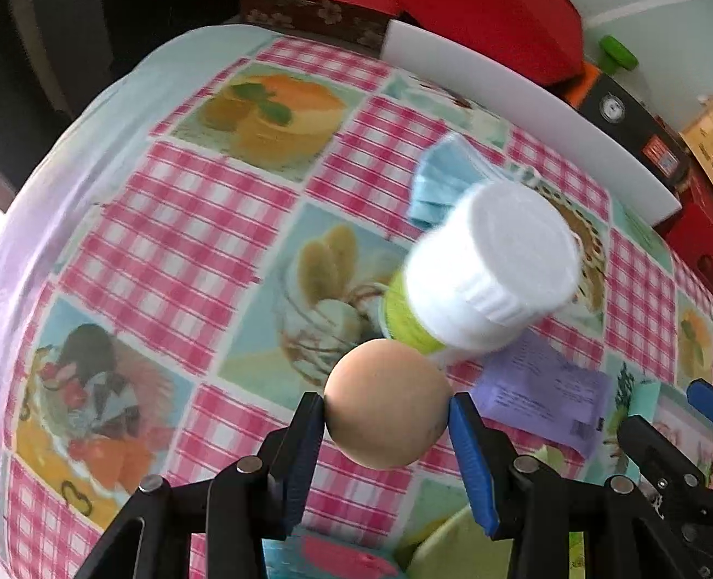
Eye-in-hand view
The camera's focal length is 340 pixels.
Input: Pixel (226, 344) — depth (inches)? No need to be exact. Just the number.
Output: 7
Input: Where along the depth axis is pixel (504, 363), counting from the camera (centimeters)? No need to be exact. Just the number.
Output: 18
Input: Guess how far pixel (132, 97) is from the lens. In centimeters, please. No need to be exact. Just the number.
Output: 22
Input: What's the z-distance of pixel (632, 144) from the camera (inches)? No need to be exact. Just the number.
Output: 10
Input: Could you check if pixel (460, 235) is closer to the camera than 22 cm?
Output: Yes
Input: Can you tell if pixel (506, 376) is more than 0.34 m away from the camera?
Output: No
